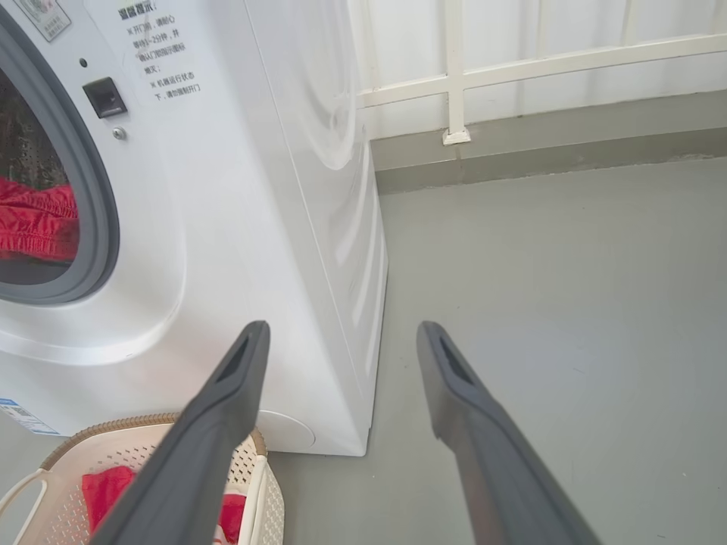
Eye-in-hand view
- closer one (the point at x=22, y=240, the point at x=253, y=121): The point at x=253, y=121.
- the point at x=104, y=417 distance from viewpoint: 45.6cm.
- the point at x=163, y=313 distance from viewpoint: 32.3cm.
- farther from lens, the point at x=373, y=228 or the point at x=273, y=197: The point at x=373, y=228.
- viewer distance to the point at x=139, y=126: 22.3cm.
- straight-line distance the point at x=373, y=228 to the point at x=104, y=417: 46.1cm.
